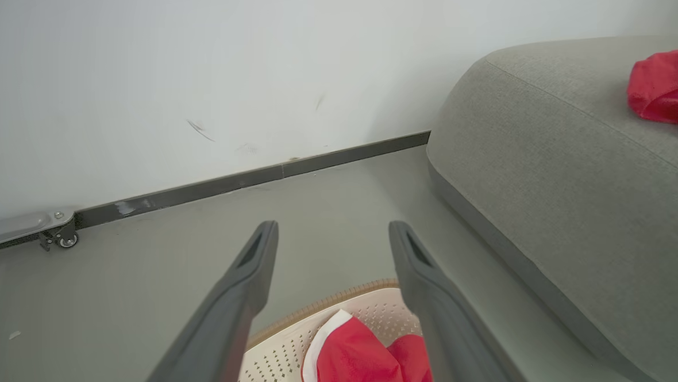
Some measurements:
What's the depth to pixel x=561, y=121? Roughly is fine.
Around 39 cm

Please tell me the depth of pixel x=531, y=38 as seen from the camera. Roughly is fine.
Around 78 cm

closest to cam between pixel x=43, y=226 and pixel x=644, y=118?
Pixel x=644, y=118

Depth of pixel x=42, y=224 from the viewer? Roughly is fine.
Around 53 cm

Work out how far pixel x=43, y=169 is from the camera's viewpoint. Roughly is fine.
Around 52 cm

